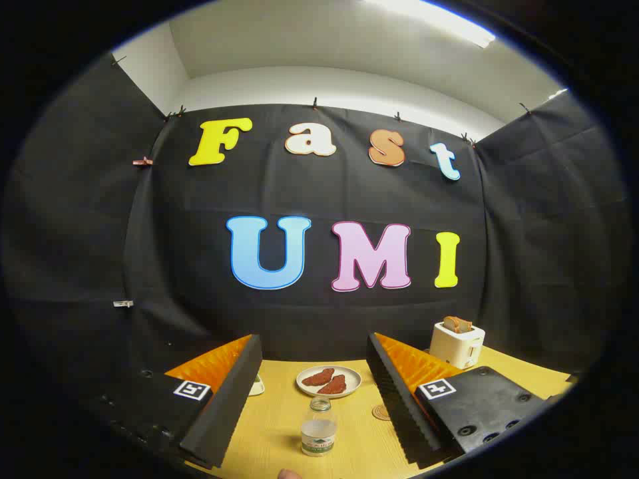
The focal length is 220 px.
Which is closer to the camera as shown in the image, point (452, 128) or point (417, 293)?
point (417, 293)

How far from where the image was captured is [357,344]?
0.79 m

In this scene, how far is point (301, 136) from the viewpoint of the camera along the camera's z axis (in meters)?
0.95

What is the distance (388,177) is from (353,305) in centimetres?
68.6

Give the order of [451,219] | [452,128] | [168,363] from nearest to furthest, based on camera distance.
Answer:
1. [168,363]
2. [451,219]
3. [452,128]

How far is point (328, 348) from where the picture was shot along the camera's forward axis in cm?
76.5

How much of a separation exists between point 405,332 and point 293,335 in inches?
19.37

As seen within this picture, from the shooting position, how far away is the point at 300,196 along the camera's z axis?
87.0 centimetres

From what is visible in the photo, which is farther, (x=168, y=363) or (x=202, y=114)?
(x=202, y=114)

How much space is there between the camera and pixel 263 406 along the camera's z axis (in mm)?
402

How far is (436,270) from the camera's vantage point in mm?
922

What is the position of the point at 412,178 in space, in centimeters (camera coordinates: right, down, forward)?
(47.1, -36.0, 100.3)

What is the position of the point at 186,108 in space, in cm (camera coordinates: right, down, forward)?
(-84.6, -98.4, 94.7)

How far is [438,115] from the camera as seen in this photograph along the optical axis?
1.24 metres

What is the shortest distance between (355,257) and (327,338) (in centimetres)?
39.2

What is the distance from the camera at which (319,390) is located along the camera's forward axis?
0.49m

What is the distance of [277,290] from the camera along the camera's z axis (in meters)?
0.78

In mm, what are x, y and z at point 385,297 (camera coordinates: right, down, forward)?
(275, 272, 847)

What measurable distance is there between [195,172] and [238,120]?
1.338 ft

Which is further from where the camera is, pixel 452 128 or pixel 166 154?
pixel 452 128

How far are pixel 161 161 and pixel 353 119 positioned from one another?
103.8 cm

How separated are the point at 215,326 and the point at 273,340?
0.781 feet

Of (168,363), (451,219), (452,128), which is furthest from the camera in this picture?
(452,128)
